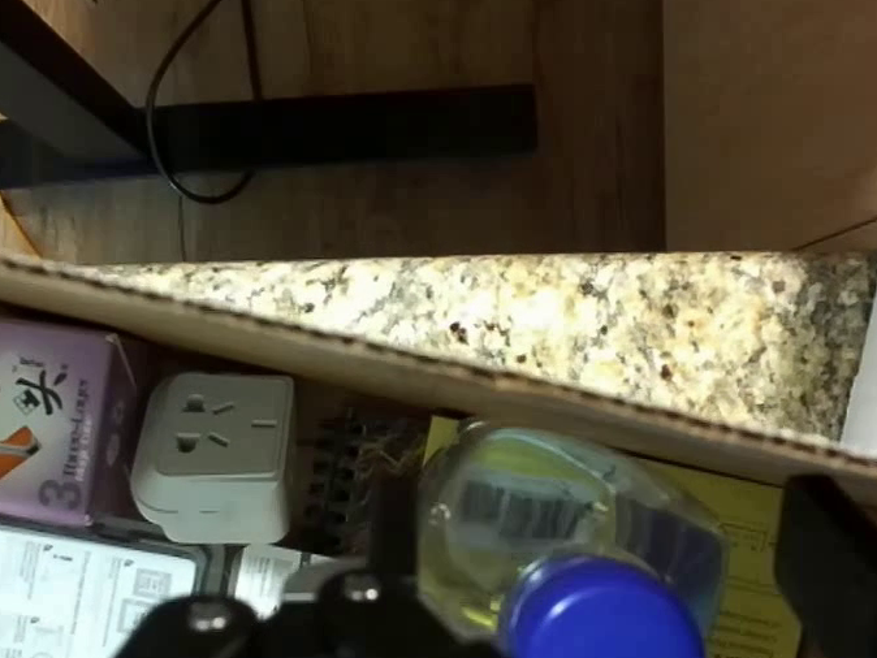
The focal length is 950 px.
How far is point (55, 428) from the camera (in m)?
0.30
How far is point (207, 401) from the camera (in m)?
0.32
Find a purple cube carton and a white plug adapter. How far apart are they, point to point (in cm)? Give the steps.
Purple cube carton: at (11, 419), depth: about 29.6 cm
White plug adapter: at (215, 451), depth: about 31.0 cm
Offset in the image plane: about 6.1 cm
Depth offset = 31.0 - 29.6 = 1.4 cm
Total distance = sqrt(offset in the image plane^2 + depth offset^2) = sqrt(6.1^2 + 1.4^2) = 6.3 cm
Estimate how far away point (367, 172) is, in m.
1.17
